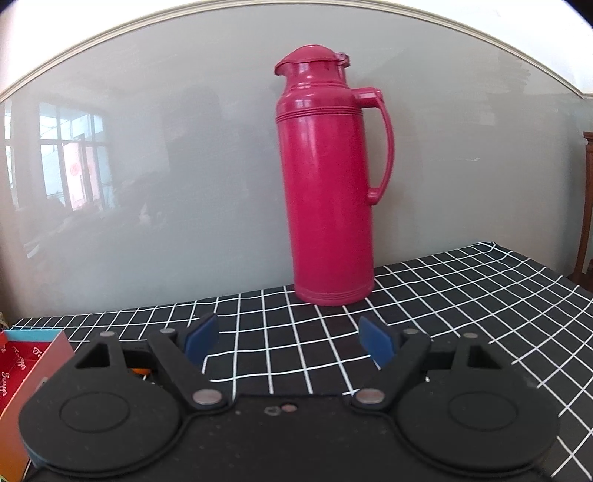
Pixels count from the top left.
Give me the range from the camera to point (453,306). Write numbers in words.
Thirteen inches.
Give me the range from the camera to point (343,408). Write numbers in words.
Two inches.
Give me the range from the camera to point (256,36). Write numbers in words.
Fifteen inches.
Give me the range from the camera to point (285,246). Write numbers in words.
Nineteen inches.
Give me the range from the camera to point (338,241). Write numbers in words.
Fifteen inches.
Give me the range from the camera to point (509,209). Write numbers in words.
Twenty-one inches.
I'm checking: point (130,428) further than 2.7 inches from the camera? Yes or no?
No.
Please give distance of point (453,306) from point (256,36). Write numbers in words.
Twenty-one inches.
